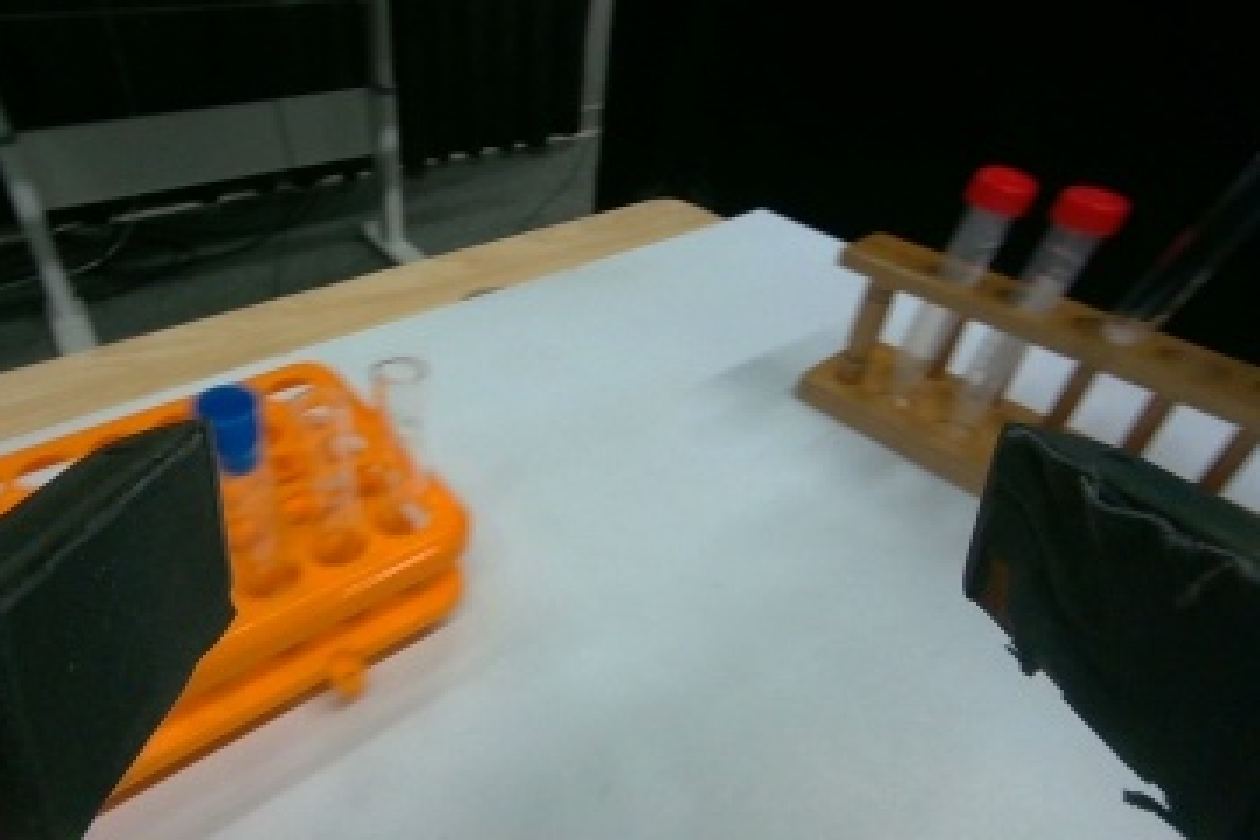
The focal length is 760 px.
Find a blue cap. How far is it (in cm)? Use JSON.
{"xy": [222, 404], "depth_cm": 18.7}
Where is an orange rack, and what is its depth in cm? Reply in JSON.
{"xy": [309, 631], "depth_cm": 22.8}
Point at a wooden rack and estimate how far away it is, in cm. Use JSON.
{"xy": [1188, 376], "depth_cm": 27.2}
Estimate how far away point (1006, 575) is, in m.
0.080
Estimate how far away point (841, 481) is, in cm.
34.9
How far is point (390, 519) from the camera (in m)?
0.247
